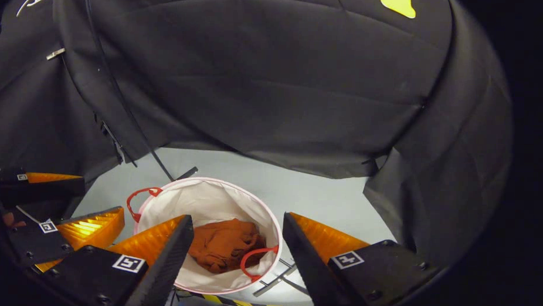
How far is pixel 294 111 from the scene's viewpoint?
74.2 cm

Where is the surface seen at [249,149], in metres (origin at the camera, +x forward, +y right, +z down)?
(0.992, -0.116, -0.021)

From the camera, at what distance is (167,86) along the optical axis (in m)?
0.654

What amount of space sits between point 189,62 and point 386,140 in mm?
1003

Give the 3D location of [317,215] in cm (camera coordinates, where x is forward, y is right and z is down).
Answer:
(93.4, 25.6, 37.4)

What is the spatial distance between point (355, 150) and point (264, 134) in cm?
49.9

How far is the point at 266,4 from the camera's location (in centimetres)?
37.3

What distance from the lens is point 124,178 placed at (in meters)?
0.903

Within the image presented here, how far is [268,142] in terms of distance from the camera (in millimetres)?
933

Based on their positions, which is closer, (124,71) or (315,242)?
(315,242)

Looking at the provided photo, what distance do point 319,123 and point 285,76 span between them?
0.951ft

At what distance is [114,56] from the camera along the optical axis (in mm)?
496

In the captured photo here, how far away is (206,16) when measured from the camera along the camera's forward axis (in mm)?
402

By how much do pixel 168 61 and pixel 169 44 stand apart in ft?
0.286

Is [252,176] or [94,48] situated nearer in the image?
[94,48]

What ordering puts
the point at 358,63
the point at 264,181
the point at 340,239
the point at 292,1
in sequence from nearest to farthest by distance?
the point at 340,239 → the point at 292,1 → the point at 358,63 → the point at 264,181

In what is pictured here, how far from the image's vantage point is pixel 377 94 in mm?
627

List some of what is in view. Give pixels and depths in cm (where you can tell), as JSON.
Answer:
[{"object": "grey floor", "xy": [327, 195], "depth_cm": 100.8}, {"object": "orange knitted garment", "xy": [225, 244]}, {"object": "white round laundry hamper", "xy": [210, 197]}]
